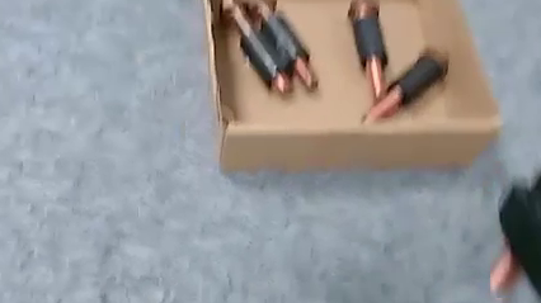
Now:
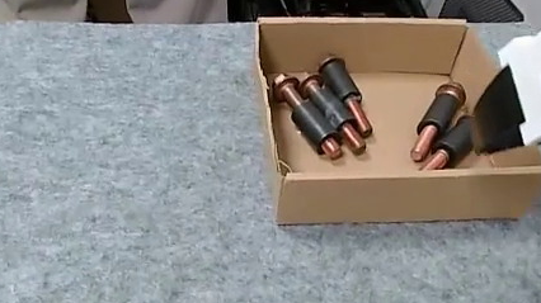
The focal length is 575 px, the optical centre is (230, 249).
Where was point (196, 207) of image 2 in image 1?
[132, 152]
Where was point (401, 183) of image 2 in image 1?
[347, 132]
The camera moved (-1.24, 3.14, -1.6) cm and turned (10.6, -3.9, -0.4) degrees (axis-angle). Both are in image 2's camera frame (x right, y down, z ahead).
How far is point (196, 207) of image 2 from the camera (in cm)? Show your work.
Match in image 1: (132, 152)
Lens distortion: small
With the camera's turn undone = (132, 152) rotated by (-10.6, 3.9, 0.4) degrees = (173, 259)
Shift in y = 259 - 207 = 52 px
Pixels from centre = 259 - 249 = 10 px
Depth = (focal length * move down - pixels from centre * move ahead) / shift = (575 * 3.14 - 10 * (-1.6)) / 52 = (1805.5 - (-16)) / 52 = 1821.5 / 52 = 35.0 cm
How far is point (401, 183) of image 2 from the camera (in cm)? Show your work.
Match in image 1: (347, 132)
Lens distortion: small
With the camera's turn undone = (347, 132) rotated by (-10.6, 3.9, 0.4) degrees = (386, 240)
Shift in y = 240 - 183 = 57 px
Pixels from centre = 240 - 249 = -9 px
Depth = (focal length * move down - pixels from centre * move ahead) / shift = (575 * 3.14 - (-9) * (-1.6)) / 57 = (1805.5 - 14.4) / 57 = 1791.1 / 57 = 31.4 cm
